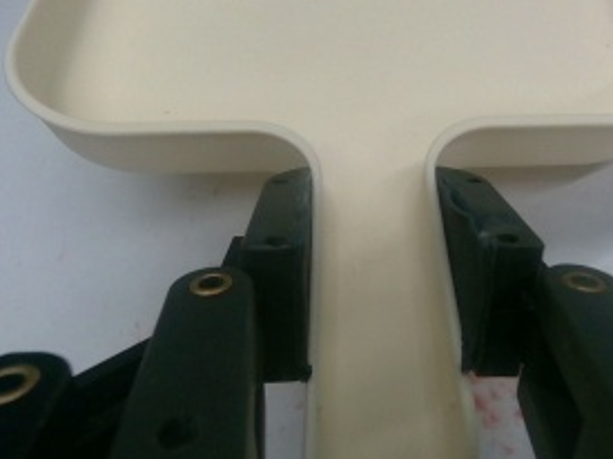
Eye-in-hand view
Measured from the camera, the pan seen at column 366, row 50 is 13.9cm away.
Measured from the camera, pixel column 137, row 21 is 15.5cm away.
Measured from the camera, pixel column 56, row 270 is 16.2cm away.
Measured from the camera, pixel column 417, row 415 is 8.9cm away.
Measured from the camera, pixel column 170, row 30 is 15.2cm away.
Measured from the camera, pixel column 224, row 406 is 4.7cm away.
